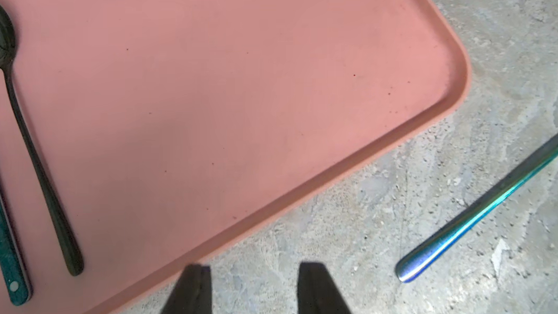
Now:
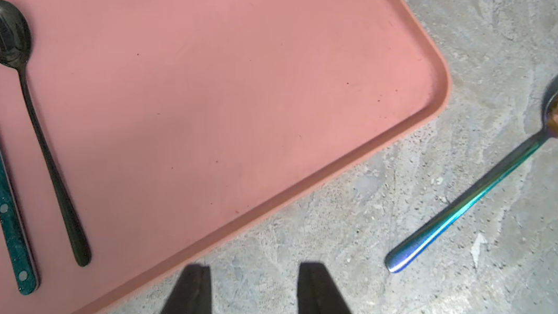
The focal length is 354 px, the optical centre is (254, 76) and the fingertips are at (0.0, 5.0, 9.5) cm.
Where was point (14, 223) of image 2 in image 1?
[4, 232]
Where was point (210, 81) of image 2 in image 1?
[205, 76]
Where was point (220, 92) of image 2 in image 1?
[215, 88]
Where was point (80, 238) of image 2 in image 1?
[72, 246]
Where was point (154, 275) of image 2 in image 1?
[149, 286]
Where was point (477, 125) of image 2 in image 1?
[500, 119]
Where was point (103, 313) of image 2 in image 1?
out of view
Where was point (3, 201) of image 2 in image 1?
out of view
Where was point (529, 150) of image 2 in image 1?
out of view
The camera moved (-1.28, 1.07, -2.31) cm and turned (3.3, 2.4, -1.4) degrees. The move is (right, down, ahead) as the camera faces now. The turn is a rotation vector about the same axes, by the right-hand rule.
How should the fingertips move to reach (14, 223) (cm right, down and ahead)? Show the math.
Match in image 1: (4, 232)
Lens distortion: small
Corrected for the turn = (4, 232) rotated by (-3.3, -2.4, 1.4) degrees = (-31, 256)
Parallax in x = -31 - 14 = -45 px
Pixels from centre = -31 - 254 = -285 px
Depth = (focal length * move right - pixels from centre * move ahead) / parallax = (354 * (-1.28) - (-285) * (-2.31)) / (-45) = (-453.12 - 658.35) / (-45) = -1111.47 / (-45) = 24.7 cm
Right of the camera ≈ -16.8 cm
Down from the camera ≈ 9.6 cm
Offset = (right, down, depth) - fingertips = (-16.8, 9.6, 24.7) - (0.0, 5.0, 9.5) = (-16.8, 4.6, 15.2) cm
Is that point where the fingertips would close? no
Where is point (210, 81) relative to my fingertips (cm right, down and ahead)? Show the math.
Match in image 1: (205, 76)
Lens distortion: small
Corrected for the turn = (205, 76) rotated by (-3.3, -2.4, 1.4) degrees = (189, 95)
Parallax in x = 189 - 210 = -21 px
Pixels from centre = 189 - 254 = -65 px
Depth = (focal length * move right - pixels from centre * move ahead) / parallax = (354 * (-1.28) - (-65) * (-2.31)) / (-21) = (-453.12 - 150.15) / (-21) = -603.27 / (-21) = 28.7 cm
Right of the camera = (x - centre x) * depth / focal length = (210 - 254) * 28.7 / 354 = -3.6 cm
Down from the camera = (y - centre y) * depth / focal length = (81 - 76) * 28.7 / 354 = 0.4 cm
Offset = (right, down, depth) - fingertips = (-3.6, 0.4, 28.7) - (0.0, 5.0, 9.5) = (-3.6, -4.6, 19.2) cm
Is that point where the fingertips would close? no
